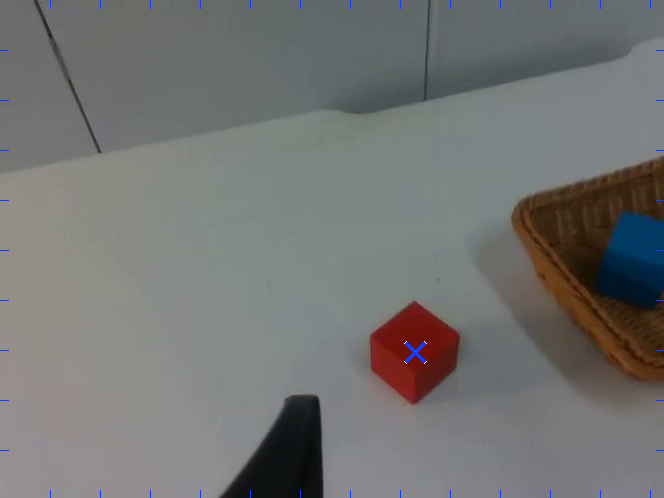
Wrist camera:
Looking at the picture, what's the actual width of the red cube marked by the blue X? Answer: 2.6 inches.
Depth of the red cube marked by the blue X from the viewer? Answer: 18.2 inches.
